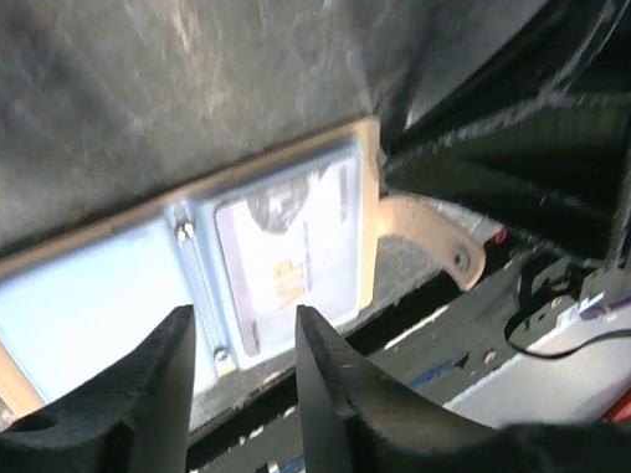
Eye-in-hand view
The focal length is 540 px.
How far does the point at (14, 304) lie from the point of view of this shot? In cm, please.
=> 15.8 cm.
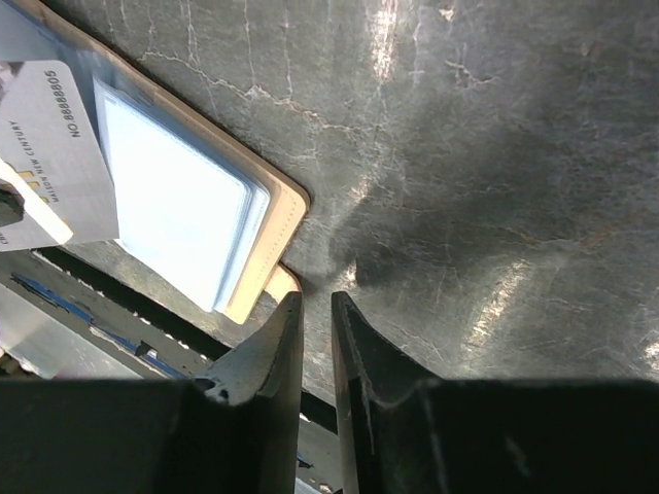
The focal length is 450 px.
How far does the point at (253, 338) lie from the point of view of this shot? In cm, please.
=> 10.0 cm.
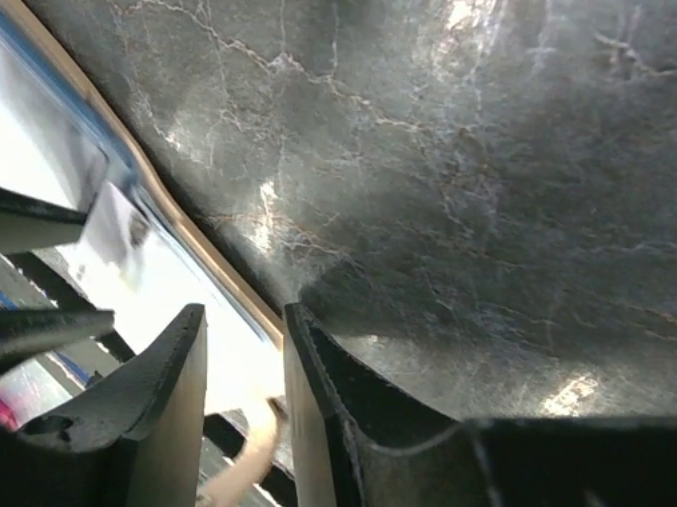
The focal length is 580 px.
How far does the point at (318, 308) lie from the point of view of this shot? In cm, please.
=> 14.5 cm.
